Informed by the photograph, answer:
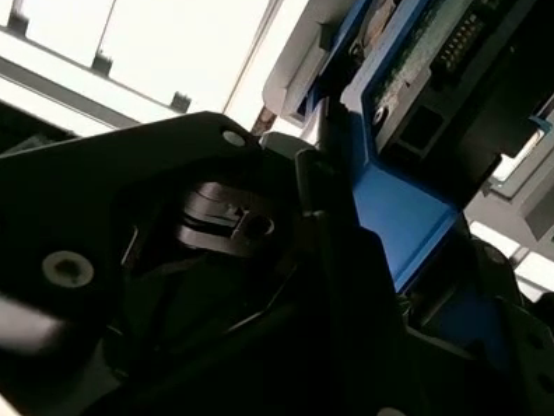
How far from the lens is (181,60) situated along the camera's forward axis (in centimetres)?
26.2

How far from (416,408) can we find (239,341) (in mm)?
26

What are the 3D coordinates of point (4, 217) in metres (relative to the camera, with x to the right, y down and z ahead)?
(-0.035, 0.001, 0.075)

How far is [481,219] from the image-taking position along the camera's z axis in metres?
0.279

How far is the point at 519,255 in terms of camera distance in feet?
0.979

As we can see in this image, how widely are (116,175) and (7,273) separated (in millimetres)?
27

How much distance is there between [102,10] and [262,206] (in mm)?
183

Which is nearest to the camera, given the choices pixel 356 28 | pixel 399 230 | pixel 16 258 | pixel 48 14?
pixel 16 258

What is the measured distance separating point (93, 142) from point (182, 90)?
0.592ft

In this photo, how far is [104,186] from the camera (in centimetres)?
8.7

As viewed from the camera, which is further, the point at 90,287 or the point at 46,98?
the point at 46,98

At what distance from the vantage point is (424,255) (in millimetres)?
130

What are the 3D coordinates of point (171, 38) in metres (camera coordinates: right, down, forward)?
(-0.048, -0.078, 0.258)

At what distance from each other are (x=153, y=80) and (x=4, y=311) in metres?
0.217

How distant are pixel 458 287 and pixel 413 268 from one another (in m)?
0.015

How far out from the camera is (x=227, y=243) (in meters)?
0.114

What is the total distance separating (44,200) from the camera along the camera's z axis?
0.262 feet

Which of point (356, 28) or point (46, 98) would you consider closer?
point (356, 28)

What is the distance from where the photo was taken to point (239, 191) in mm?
108

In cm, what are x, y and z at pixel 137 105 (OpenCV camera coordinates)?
(-6.7, -5.0, 27.5)

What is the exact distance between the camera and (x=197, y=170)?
0.103 meters

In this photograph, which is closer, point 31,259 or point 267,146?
point 31,259

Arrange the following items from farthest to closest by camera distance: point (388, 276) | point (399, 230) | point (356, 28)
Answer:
point (356, 28) > point (399, 230) > point (388, 276)
